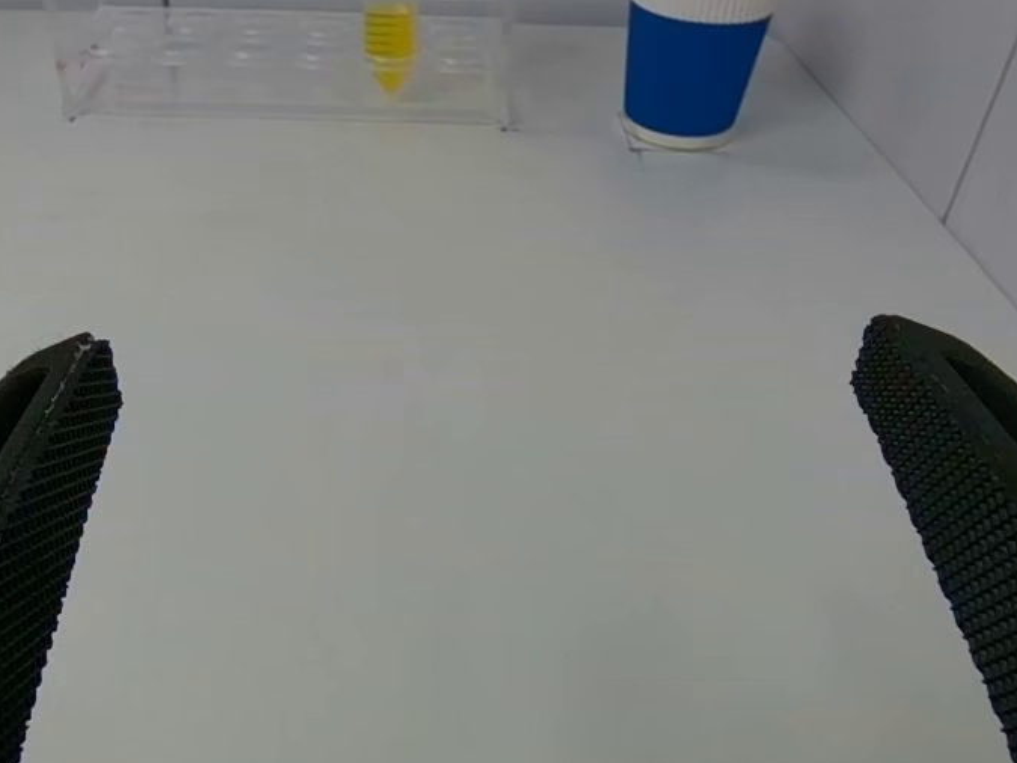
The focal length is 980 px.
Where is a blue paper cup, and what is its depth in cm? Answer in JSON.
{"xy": [701, 9], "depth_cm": 45.3}
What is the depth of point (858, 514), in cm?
30.1
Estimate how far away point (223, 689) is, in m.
0.246
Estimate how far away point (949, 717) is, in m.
0.244
